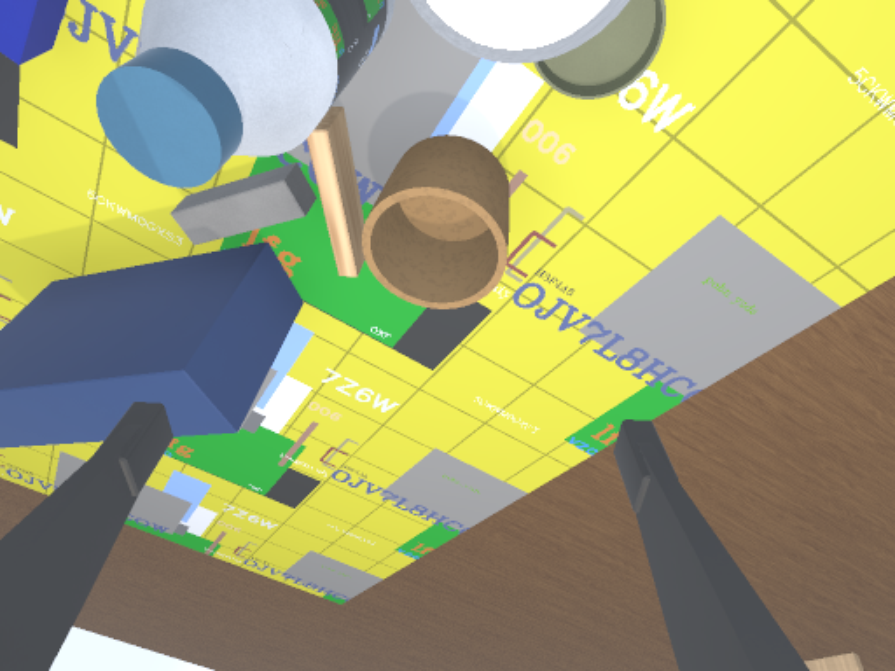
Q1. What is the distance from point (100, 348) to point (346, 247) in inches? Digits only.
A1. 5.6

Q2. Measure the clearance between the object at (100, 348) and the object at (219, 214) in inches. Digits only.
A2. 0.6

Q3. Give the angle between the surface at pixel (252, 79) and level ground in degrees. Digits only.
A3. 63

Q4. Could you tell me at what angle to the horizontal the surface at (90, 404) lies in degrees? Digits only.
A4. 0

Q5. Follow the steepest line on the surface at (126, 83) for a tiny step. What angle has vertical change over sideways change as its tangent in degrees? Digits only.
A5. 0

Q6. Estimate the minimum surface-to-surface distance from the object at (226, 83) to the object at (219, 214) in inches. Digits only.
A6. 2.3

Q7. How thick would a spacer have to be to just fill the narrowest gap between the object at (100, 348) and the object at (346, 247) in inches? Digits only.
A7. 1.9

